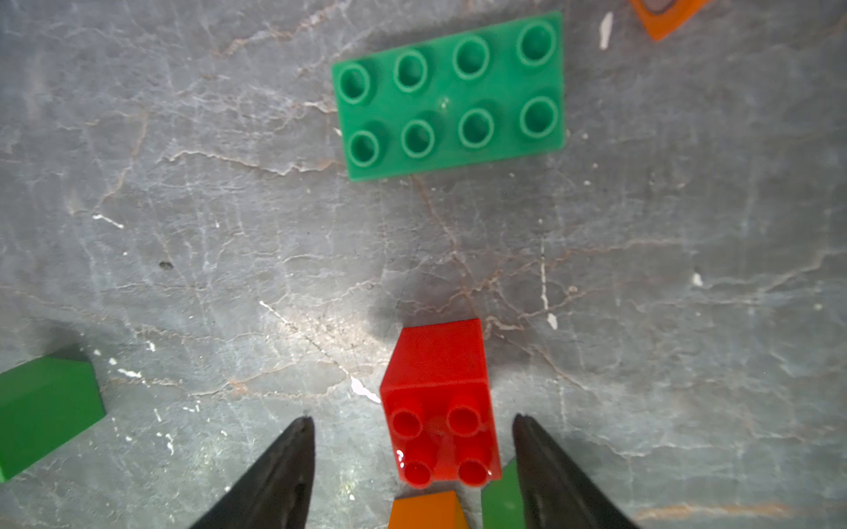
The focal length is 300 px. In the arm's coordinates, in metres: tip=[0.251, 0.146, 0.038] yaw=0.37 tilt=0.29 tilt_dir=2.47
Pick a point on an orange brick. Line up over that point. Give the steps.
Orange brick: pixel (426, 510)
Spot straight below the gripper: (416, 432)
Error right in the picture ≈ 0.001 m
Error up in the picture ≈ -0.061 m
Picture right, in the arm's axes = (cos(yaw), sin(yaw)) = (cos(0.37), sin(0.37)) = (0.932, 0.362)
Picture up, in the arm's axes = (-sin(yaw), cos(yaw)) = (-0.362, 0.932)
Move = error right * picture right + error up * picture up = 0.001 * (0.932, 0.362) + (-0.061) * (-0.362, 0.932) = (0.023, -0.056) m
New position = tip + move = (0.251, 0.146) + (0.023, -0.056) = (0.274, 0.090) m
Distance to move = sqrt(0.023^2 + (-0.056)^2) = 0.061 m
Lined up to begin with (within 0.02 m)? 0.061 >= 0.02, so no
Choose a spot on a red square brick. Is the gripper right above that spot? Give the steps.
Red square brick: pixel (437, 366)
Spot straight below the gripper: (416, 432)
Error right in the picture ≈ 0.006 m
Error up in the picture ≈ 0.020 m
Picture right, in the arm's axes = (cos(yaw), sin(yaw)) = (cos(0.37), sin(0.37)) = (0.932, 0.362)
Picture up, in the arm's axes = (-sin(yaw), cos(yaw)) = (-0.362, 0.932)
Move = error right * picture right + error up * picture up = 0.006 * (0.932, 0.362) + 0.020 * (-0.362, 0.932) = (-0.002, 0.021) m
New position = tip + move = (0.251, 0.146) + (-0.002, 0.021) = (0.249, 0.167) m
Distance to move = sqrt((-0.002)^2 + 0.021^2) = 0.021 m
Lined up (within 0.02 m)? 0.021 >= 0.02, so no
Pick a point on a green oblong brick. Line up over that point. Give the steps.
Green oblong brick: pixel (451, 95)
Spot straight below the gripper: (416, 432)
Error right in the picture ≈ 0.007 m
Error up in the picture ≈ 0.095 m
Picture right, in the arm's axes = (cos(yaw), sin(yaw)) = (cos(0.37), sin(0.37)) = (0.932, 0.362)
Picture up, in the arm's axes = (-sin(yaw), cos(yaw)) = (-0.362, 0.932)
Move = error right * picture right + error up * picture up = 0.007 * (0.932, 0.362) + 0.095 * (-0.362, 0.932) = (-0.028, 0.091) m
New position = tip + move = (0.251, 0.146) + (-0.028, 0.091) = (0.223, 0.237) m
Distance to move = sqrt((-0.028)^2 + 0.091^2) = 0.095 m
Lined up to begin with (within 0.02 m)? 0.095 >= 0.02, so no
